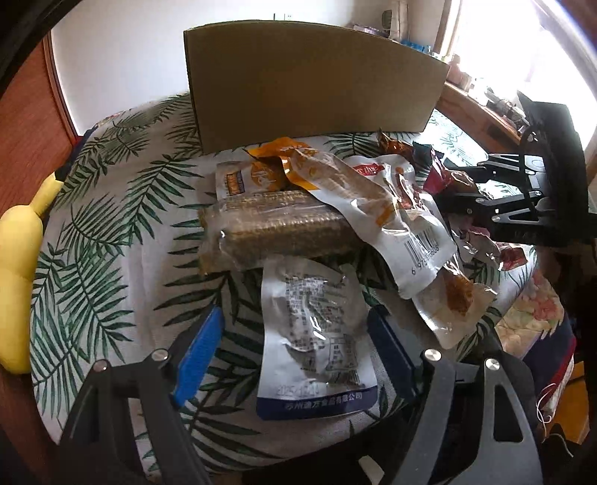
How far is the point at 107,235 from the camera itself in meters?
0.137

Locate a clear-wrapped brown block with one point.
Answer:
(276, 231)

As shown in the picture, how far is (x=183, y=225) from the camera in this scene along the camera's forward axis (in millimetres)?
148

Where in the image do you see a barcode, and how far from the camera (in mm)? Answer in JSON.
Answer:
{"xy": [422, 248], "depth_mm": 120}

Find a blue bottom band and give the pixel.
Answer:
(317, 406)

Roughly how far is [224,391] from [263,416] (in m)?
0.029

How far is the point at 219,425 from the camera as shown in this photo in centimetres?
8.4

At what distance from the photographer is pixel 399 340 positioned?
3.07 inches

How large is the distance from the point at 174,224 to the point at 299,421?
0.149 metres

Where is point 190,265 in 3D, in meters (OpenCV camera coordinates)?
(-0.067, 0.011, 0.133)

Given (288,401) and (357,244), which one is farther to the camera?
(357,244)

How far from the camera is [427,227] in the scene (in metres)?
0.126

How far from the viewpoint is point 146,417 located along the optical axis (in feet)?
0.135

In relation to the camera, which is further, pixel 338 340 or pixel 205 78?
pixel 205 78

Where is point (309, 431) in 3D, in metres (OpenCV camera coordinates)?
(0.006, 0.092, 0.087)

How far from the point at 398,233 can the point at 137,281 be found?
0.526 feet

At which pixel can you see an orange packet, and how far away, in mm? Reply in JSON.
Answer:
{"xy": [276, 168], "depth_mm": 165}

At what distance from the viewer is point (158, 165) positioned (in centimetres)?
18.2

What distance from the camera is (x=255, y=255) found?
0.386 ft

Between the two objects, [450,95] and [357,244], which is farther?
[450,95]

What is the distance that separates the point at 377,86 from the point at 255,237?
0.208m

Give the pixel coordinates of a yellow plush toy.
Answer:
(19, 261)
